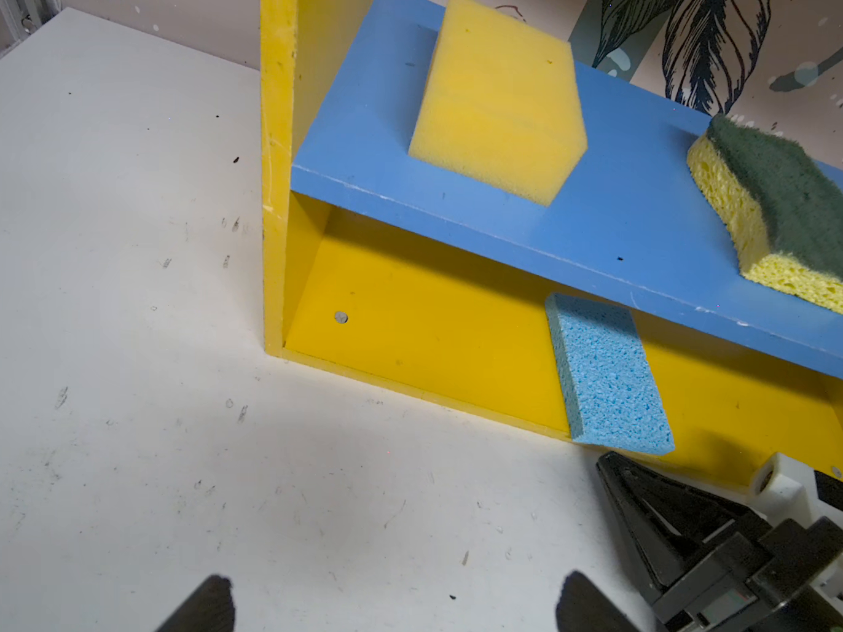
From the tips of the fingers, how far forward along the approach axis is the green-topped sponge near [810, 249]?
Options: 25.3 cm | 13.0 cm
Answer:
13.0 cm
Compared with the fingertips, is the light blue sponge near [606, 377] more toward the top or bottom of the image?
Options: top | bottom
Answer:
top
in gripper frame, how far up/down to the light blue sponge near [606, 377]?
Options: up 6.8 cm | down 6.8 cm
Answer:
down 6.8 cm
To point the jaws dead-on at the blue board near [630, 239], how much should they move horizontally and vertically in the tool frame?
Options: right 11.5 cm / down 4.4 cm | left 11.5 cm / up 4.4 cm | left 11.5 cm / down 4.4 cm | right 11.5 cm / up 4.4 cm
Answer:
right 11.5 cm / up 4.4 cm
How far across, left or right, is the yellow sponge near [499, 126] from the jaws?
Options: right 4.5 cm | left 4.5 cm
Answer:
right 4.5 cm
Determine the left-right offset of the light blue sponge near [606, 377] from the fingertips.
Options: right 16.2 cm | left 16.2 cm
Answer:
right 16.2 cm
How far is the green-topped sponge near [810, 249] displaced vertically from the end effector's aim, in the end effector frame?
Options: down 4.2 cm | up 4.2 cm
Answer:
up 4.2 cm
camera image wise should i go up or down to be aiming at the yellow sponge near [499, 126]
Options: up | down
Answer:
up
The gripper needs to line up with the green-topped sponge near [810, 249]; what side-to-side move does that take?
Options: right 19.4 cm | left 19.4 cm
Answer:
right 19.4 cm
